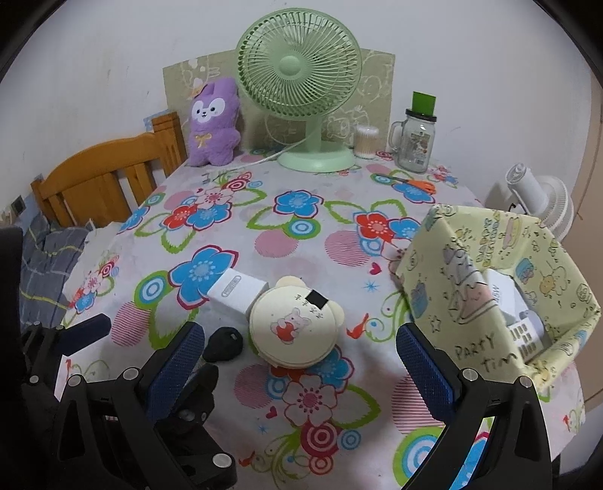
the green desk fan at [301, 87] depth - 294 mm
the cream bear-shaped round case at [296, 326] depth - 183 mm
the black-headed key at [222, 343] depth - 183 mm
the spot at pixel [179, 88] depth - 429 mm
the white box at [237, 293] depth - 199 mm
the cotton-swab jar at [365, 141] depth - 475 mm
